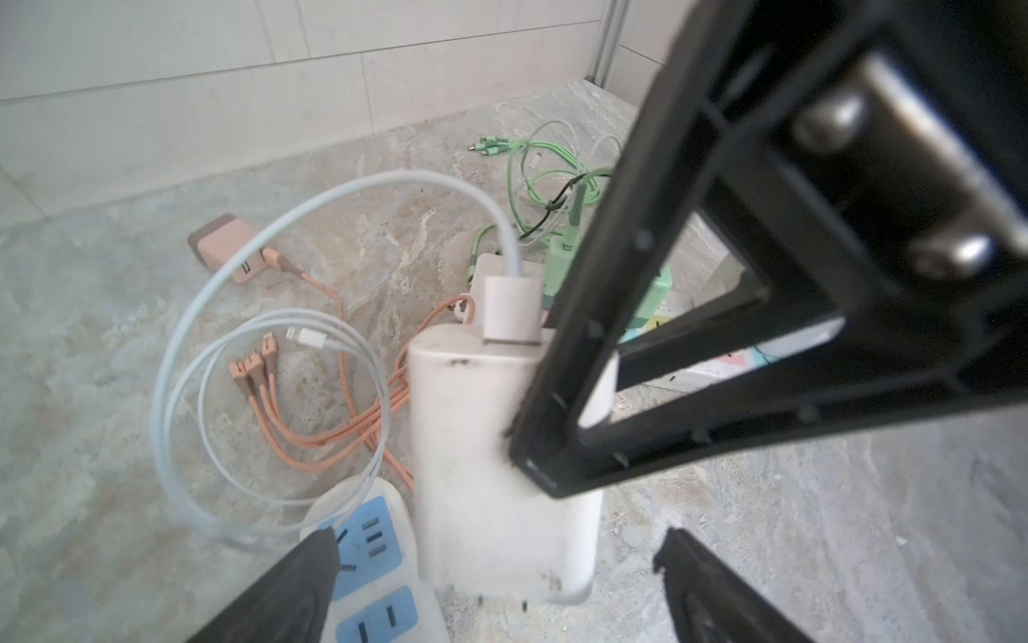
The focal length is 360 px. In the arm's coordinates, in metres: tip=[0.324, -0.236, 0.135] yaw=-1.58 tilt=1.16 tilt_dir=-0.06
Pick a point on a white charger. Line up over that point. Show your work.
White charger: pixel (489, 446)
Spot straight below the gripper: (493, 549)
Error right in the picture ~ -0.004 m
Error up in the picture ~ 0.013 m
Picture right, in the arm's axes = (cos(yaw), sin(yaw)) = (cos(-1.58), sin(-1.58)) = (-0.009, -1.000)
Picture up, in the arm's axes = (-sin(yaw), cos(yaw)) = (1.000, -0.009)
Move = error right * picture right + error up * picture up = -0.004 * (-0.009, -1.000) + 0.013 * (1.000, -0.009) = (0.013, 0.004) m
Goal = tip + move = (0.324, -0.236) + (0.013, 0.004) = (0.337, -0.232) m
Length of the move = sqrt(0.013**2 + 0.004**2) = 0.014 m
Lined up before moving (within 0.02 m)? 0.014 < 0.02, so yes
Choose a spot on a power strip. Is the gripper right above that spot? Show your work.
Power strip: pixel (367, 533)
Spot straight below the gripper: (493, 549)
Error right in the picture ~ -0.053 m
Error up in the picture ~ 0.026 m
Picture right, in the arm's axes = (cos(yaw), sin(yaw)) = (cos(-1.58), sin(-1.58)) = (-0.009, -1.000)
Picture up, in the arm's axes = (-sin(yaw), cos(yaw)) = (1.000, -0.009)
Move = error right * picture right + error up * picture up = -0.053 * (-0.009, -1.000) + 0.026 * (1.000, -0.009) = (0.026, 0.053) m
Goal = tip + move = (0.324, -0.236) + (0.026, 0.053) = (0.350, -0.183) m
Length of the move = sqrt(0.026**2 + 0.053**2) = 0.059 m
Lined up (within 0.02 m)? 0.059 >= 0.02, so no
